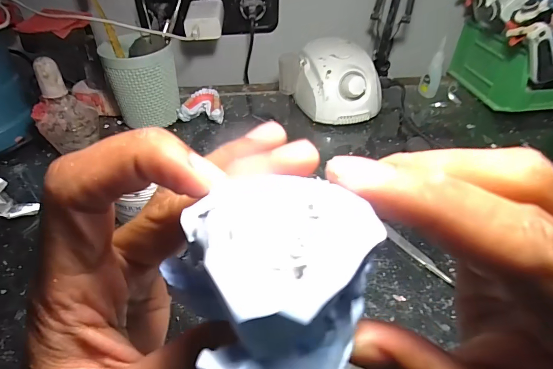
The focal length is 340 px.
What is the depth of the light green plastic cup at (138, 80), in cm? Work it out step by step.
Edges: (136, 33), (136, 128)
True size ≈ 13.6 cm
Apparent size = 128 - 33 = 95 px
Distance = focal length × true size / apparent size = 340 × 13.6 / 95 = 48.7 cm
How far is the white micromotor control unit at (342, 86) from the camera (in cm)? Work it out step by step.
Edges: (292, 95), (381, 95)
True size ≈ 13.2 cm
Apparent size = 381 - 292 = 89 px
Distance = focal length × true size / apparent size = 340 × 13.2 / 89 = 50.4 cm
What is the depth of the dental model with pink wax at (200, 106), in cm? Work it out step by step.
Edges: (177, 110), (223, 110)
True size ≈ 7.0 cm
Apparent size = 223 - 177 = 46 px
Distance = focal length × true size / apparent size = 340 × 7.0 / 46 = 51.7 cm
